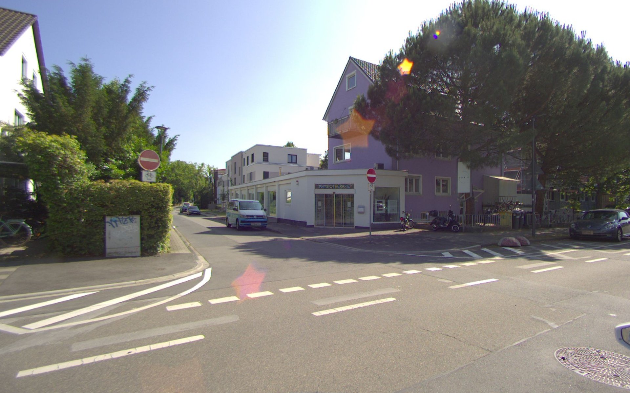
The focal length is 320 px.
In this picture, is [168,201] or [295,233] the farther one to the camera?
[295,233]

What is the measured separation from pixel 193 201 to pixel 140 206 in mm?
74819

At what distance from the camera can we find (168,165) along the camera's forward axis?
1266cm

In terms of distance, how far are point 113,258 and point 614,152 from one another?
24089 millimetres

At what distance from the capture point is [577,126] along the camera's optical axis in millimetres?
17166

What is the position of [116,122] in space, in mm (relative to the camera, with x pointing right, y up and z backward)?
(-7310, 2661, -11740)

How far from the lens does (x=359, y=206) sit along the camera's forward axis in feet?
65.5

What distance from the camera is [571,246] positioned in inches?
457

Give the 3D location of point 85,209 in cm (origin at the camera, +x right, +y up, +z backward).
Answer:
(-586, -26, -816)

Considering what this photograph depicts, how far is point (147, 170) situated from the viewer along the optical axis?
31.8ft

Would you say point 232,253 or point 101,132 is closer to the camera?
point 232,253

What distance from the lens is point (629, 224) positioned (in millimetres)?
15968

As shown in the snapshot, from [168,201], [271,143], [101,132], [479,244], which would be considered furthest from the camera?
[271,143]

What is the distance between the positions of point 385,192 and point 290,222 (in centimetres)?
700

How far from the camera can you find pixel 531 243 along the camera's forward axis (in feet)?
41.1

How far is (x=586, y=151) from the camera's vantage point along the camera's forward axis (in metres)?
18.2

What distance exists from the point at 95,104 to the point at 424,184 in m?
20.4

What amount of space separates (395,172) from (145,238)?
1559 centimetres

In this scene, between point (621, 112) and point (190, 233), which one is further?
point (621, 112)

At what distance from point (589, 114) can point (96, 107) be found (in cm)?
2378

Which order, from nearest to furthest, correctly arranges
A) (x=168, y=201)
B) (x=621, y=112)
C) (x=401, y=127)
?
1. (x=168, y=201)
2. (x=401, y=127)
3. (x=621, y=112)

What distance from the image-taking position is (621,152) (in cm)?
1932

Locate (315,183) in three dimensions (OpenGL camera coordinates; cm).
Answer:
(-14, 100, -2168)
